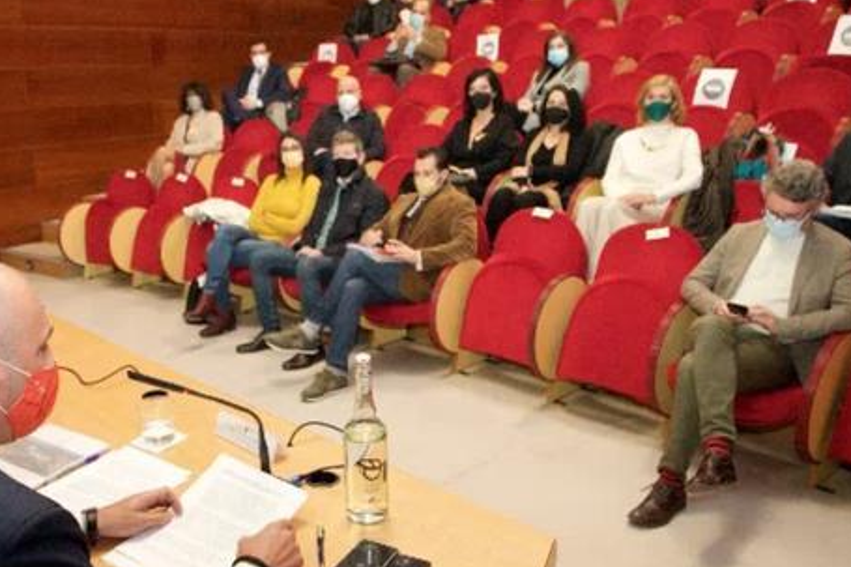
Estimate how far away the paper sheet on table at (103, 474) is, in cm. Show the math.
Edges: (41, 494), (169, 462)
Actual size across the view: about 27.9 cm
Apparent size = sqrt((169 - 41)^2 + (494 - 462)^2) = 132 px
Focal length: about 810 px
Distance = focal length * actual size / apparent size = 810 * 27.9 / 132 = 171.2 cm
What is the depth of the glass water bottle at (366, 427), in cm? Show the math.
Edges: (366, 351), (366, 525)
Actual size across the view: about 34.0 cm
Apparent size = 525 - 351 = 174 px
Distance = focal length * actual size / apparent size = 810 * 34.0 / 174 = 158.3 cm
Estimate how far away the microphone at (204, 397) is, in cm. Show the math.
Edges: (127, 369), (273, 471)
Actual size across the view: about 46.0 cm
Apparent size = sqrt((273 - 127)^2 + (471 - 369)^2) = 178 px
Distance = focal length * actual size / apparent size = 810 * 46.0 / 178 = 209.3 cm
